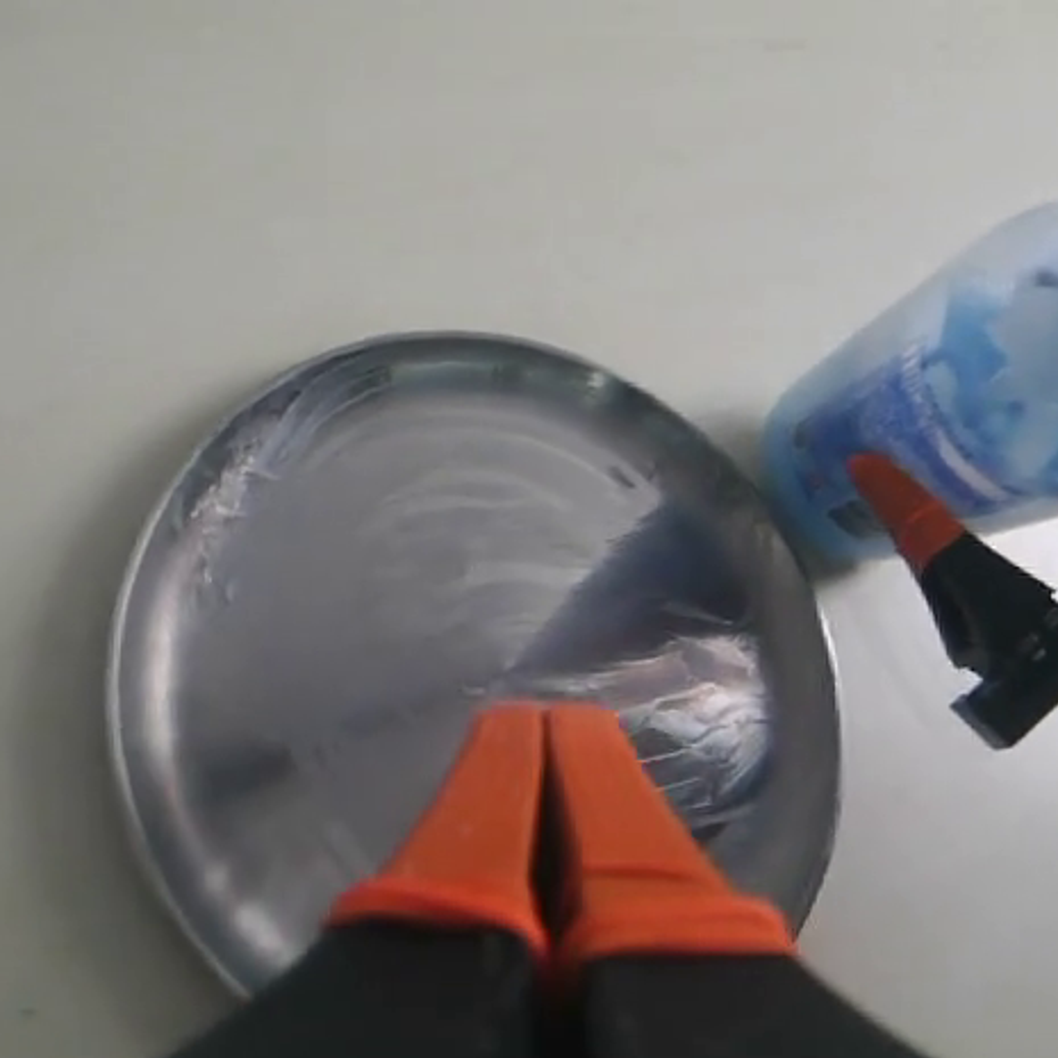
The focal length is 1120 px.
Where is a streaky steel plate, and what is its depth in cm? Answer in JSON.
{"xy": [442, 524], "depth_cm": 40.4}
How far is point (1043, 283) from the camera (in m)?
0.310
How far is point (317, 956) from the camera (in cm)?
7.2
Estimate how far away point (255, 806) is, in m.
0.337
